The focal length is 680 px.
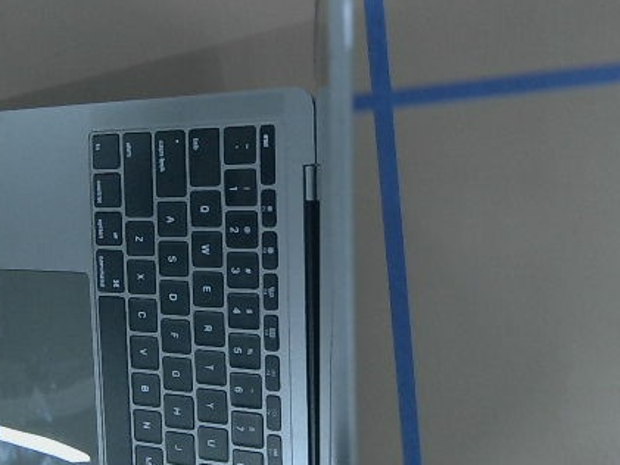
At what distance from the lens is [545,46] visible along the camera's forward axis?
357mm

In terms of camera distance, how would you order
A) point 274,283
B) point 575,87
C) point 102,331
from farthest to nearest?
point 575,87, point 102,331, point 274,283

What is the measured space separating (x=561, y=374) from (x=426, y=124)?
155 millimetres

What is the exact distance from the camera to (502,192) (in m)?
0.366

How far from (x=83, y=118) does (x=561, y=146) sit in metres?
0.241

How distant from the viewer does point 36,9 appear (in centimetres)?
37.3

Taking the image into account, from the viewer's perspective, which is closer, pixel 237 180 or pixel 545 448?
pixel 237 180

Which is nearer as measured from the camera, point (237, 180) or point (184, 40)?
point (237, 180)

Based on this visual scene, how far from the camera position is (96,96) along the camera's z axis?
376 millimetres

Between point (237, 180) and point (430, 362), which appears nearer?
point (237, 180)

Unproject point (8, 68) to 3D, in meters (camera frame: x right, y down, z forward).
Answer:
(-0.167, -0.091, 0.378)

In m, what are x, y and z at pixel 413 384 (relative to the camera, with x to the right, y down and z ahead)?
(0.058, 0.085, 0.380)

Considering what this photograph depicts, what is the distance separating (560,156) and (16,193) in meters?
0.279

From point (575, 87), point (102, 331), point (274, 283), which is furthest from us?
point (575, 87)

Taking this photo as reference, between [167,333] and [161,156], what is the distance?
80 mm

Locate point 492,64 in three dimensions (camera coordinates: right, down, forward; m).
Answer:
(0.094, -0.086, 0.360)

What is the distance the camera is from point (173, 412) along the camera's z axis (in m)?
0.313

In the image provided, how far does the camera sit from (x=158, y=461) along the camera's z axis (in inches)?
12.55

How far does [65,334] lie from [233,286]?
0.101 metres

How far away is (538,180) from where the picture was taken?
0.364 metres

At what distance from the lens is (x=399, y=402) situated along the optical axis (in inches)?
15.03

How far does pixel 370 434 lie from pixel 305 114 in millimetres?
198

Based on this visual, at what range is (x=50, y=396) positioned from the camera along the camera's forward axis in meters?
0.344
